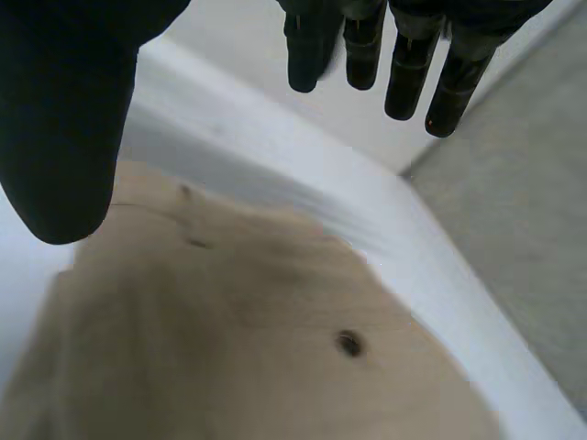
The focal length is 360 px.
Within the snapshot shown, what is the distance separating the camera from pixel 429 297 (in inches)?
20.44

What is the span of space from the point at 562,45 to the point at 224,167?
2.411 feet

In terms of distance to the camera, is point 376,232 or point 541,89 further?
point 541,89

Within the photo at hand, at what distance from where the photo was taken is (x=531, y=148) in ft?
2.312

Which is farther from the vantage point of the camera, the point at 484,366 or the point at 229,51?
the point at 229,51

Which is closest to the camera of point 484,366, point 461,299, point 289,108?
point 484,366

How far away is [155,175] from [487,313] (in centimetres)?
56.1

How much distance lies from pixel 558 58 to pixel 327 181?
0.549 m

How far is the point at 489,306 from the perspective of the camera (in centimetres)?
63.1

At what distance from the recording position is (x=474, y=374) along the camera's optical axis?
0.439m

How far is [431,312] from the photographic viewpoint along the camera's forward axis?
0.490 m

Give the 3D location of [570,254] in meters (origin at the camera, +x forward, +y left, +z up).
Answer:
(0.600, -0.471, -0.063)

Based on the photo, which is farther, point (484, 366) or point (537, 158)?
point (537, 158)

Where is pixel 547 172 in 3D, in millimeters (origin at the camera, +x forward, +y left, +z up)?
(668, -479, 83)

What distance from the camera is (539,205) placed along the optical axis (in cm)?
66.1

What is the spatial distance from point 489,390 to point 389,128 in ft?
1.861

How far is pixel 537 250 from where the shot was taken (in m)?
0.643

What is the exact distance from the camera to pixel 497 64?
0.778 m

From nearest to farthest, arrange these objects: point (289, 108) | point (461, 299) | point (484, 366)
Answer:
point (484, 366) < point (461, 299) < point (289, 108)

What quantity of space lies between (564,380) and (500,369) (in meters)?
0.167

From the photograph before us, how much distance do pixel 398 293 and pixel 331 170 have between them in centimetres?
26.9

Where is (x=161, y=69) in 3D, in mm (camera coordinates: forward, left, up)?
(547, 195, 225)

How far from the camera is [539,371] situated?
0.559m
